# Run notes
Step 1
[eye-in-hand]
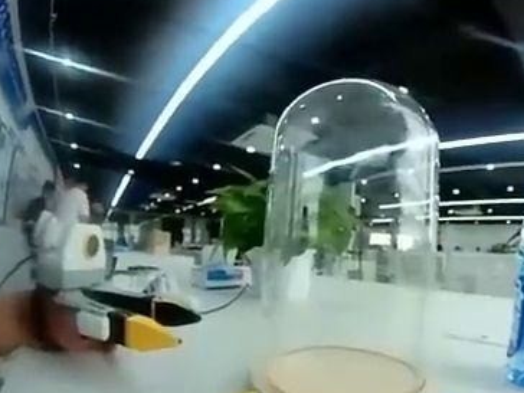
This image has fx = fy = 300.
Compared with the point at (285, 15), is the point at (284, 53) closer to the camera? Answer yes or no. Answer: No.
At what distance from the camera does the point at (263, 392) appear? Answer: Approximately 0.6 feet.
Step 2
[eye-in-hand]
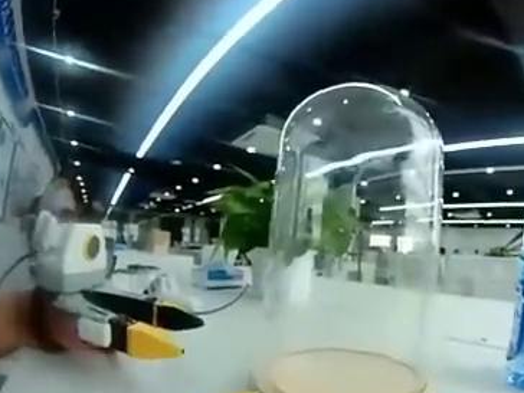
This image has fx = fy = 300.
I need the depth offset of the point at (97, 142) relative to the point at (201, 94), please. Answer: 3.6 feet behind.
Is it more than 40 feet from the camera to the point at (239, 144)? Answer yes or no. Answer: No.
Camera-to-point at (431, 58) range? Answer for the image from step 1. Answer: Somewhere near 8.0 feet.
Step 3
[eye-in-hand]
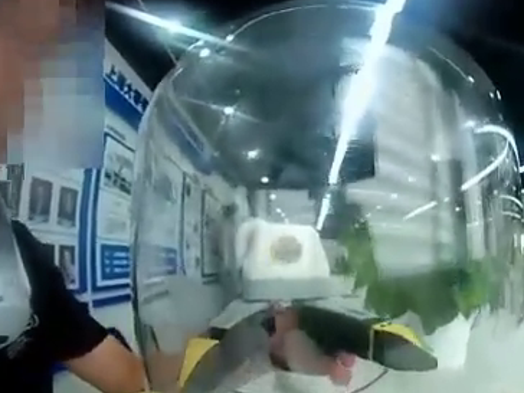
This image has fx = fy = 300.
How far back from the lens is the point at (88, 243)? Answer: It's roughly 5.9 feet from the lens.
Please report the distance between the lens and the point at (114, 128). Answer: It's 7.1 feet away.
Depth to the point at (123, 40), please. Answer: Looks like 7.0 feet.
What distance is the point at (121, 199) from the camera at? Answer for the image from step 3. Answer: About 7.4 feet.
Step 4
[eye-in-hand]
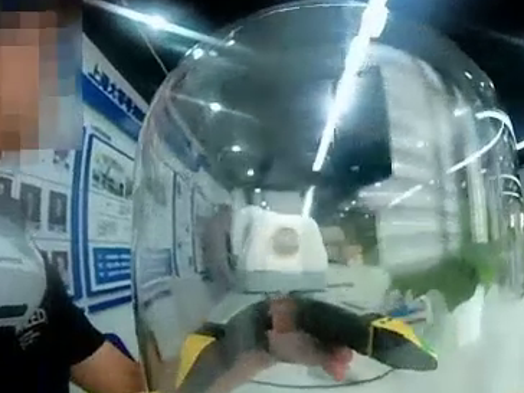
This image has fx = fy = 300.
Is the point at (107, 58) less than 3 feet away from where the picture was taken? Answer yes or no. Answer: No.
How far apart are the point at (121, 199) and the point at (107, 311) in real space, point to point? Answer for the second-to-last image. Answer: About 2.8 feet, straight-line.
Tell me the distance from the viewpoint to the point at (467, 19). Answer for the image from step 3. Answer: Estimated at 5.8 feet.
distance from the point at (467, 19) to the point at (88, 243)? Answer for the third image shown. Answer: Estimated: 10.7 feet.
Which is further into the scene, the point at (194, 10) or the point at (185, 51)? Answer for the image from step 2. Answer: The point at (185, 51) is the more distant one.
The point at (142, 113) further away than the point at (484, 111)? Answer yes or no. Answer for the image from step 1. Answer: Yes.
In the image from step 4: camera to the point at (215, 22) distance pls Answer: It's roughly 7.9 feet from the lens.
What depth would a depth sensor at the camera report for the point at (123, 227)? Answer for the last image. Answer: 7.6 feet from the camera.
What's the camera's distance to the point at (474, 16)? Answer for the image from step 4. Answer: Roughly 5.9 feet from the viewpoint.
